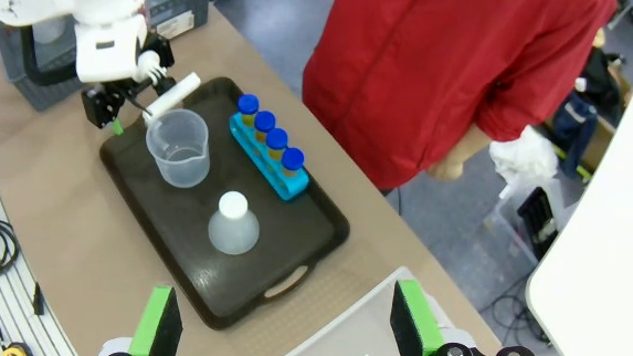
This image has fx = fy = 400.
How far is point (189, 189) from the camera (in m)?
0.681
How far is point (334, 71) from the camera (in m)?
0.741
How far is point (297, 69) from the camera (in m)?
1.959
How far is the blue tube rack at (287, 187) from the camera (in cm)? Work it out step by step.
Actual size ~ 17.8 cm
Edges: (230, 120), (301, 192)
Size in pixels = sqrt((301 - 230)**2 + (192 - 120)**2) = 101 px
Distance = focal length * actual size / size in pixels = 400 * 17.8 / 101 = 70.5 cm
